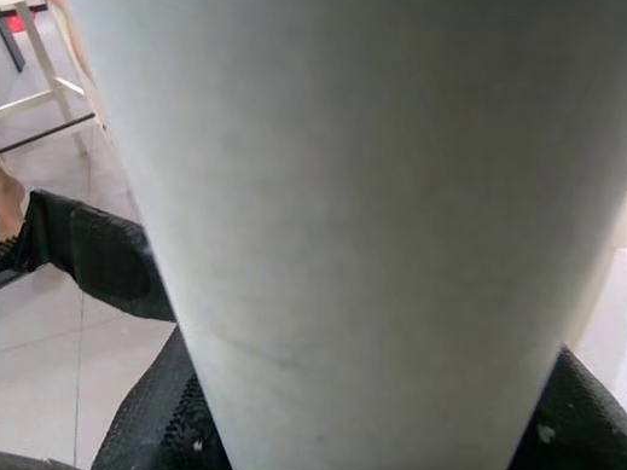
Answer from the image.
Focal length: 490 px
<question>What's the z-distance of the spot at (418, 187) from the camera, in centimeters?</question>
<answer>4.2 centimeters</answer>
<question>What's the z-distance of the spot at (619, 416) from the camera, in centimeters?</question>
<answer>6.3 centimeters</answer>
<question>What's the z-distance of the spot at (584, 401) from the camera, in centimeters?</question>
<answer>6.3 centimeters</answer>
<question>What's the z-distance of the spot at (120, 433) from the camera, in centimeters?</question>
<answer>6.0 centimeters</answer>
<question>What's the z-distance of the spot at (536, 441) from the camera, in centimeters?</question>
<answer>6.1 centimeters</answer>
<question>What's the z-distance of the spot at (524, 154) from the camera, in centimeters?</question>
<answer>4.2 centimeters</answer>
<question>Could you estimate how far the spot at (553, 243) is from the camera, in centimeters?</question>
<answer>4.9 centimeters</answer>
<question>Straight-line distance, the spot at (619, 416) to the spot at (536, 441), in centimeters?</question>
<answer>1.2 centimeters</answer>
